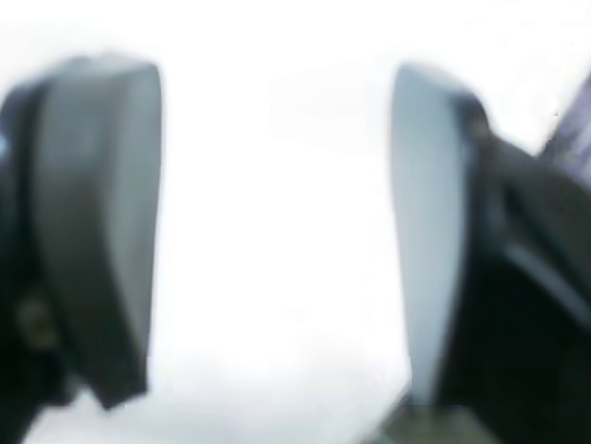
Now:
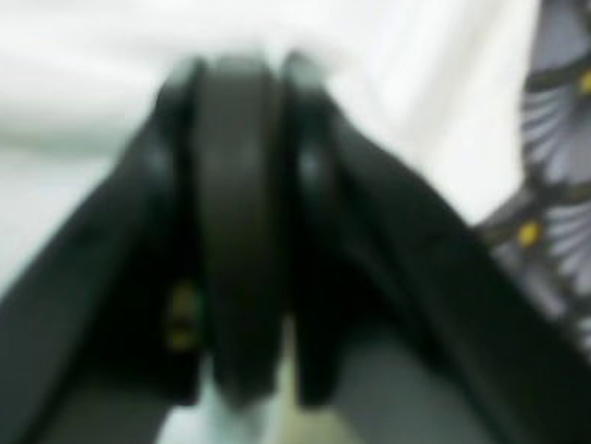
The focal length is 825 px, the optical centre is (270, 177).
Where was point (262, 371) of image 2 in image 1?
on the gripper
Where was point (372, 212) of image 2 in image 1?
on the gripper
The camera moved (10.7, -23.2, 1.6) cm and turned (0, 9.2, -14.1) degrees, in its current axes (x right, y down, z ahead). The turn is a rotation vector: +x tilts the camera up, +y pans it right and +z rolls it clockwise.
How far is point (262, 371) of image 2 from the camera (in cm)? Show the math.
In image 1: it moves with the camera, so can't triangulate
Estimated depth ≈ 9.8 cm
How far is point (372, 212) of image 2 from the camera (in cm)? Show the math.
In image 1: it moves with the camera, so can't triangulate
Estimated depth ≈ 8.8 cm
